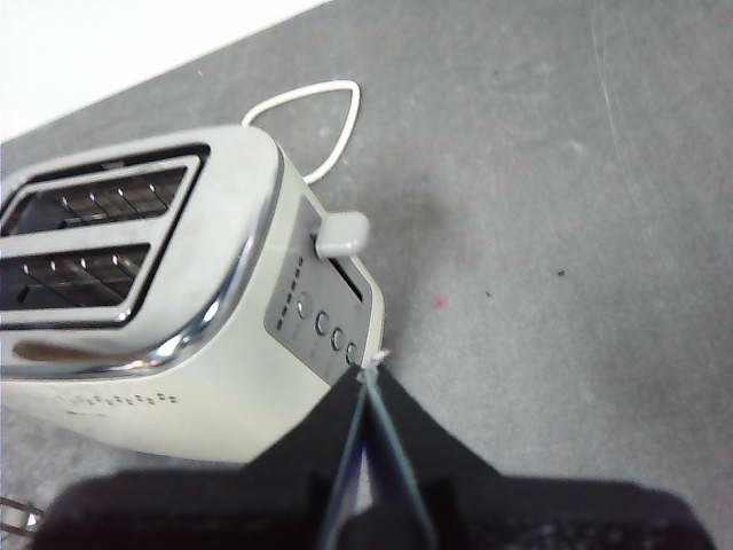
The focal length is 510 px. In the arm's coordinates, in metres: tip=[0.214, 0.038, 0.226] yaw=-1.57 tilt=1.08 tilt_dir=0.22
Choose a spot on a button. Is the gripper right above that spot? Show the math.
Button: pixel (341, 234)
Where the gripper would land: (513, 540)
Gap right in the picture ~ -0.051 m
Gap up in the picture ~ 0.129 m
Picture right, in the arm's axes = (cos(yaw), sin(yaw)) = (cos(-1.57), sin(-1.57)) = (0.001, -1.000)
Picture up, in the arm's axes = (-sin(yaw), cos(yaw)) = (1.000, 0.001)
Move = gap right * picture right + gap up * picture up = -0.051 * (0.001, -1.000) + 0.129 * (1.000, 0.001) = (0.129, 0.051) m
Target = tip + move = (0.214, 0.038) + (0.129, 0.051) = (0.343, 0.089) m
Length of the move = sqrt(0.129**2 + 0.051**2) = 0.139 m
Lined up (within 0.02 m)? 0.139 >= 0.02, so no
